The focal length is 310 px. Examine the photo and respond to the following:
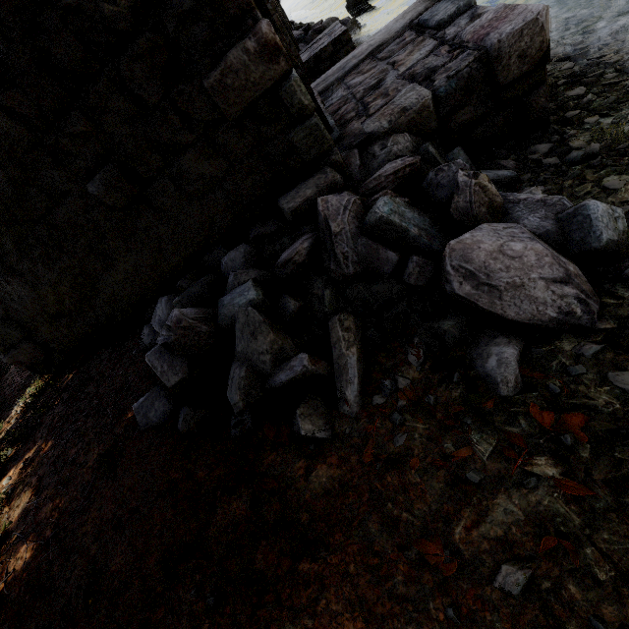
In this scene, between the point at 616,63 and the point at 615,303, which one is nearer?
the point at 615,303

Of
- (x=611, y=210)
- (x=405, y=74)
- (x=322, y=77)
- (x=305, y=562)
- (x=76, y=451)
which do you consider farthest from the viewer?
(x=322, y=77)

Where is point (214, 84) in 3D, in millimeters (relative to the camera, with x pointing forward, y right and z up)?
(2744, -870, 2011)

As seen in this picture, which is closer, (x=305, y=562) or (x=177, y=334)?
(x=305, y=562)

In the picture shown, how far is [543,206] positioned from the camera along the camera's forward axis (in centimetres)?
254

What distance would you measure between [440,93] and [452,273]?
8.29 ft

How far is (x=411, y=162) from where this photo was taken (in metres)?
3.13

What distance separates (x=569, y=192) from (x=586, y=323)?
1.65 metres

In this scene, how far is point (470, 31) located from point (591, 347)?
3.82m

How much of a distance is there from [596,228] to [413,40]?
4073 millimetres

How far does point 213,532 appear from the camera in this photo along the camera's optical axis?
1820 millimetres

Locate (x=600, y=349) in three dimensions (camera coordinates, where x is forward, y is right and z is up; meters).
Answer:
(1.81, 1.65, -0.20)

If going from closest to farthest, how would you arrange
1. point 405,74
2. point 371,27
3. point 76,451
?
1. point 76,451
2. point 405,74
3. point 371,27

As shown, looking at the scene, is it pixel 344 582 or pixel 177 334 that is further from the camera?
pixel 177 334

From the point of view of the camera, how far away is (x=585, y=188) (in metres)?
2.83

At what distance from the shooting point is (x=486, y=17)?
3559 millimetres

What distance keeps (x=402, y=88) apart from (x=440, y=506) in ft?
14.2

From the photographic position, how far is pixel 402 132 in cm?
361

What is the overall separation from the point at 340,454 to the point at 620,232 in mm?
2500

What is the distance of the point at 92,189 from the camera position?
10.6ft

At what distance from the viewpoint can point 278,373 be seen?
232 centimetres

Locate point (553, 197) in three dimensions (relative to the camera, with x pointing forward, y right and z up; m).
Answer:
(2.58, 1.96, 0.96)

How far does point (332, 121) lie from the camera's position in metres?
4.23
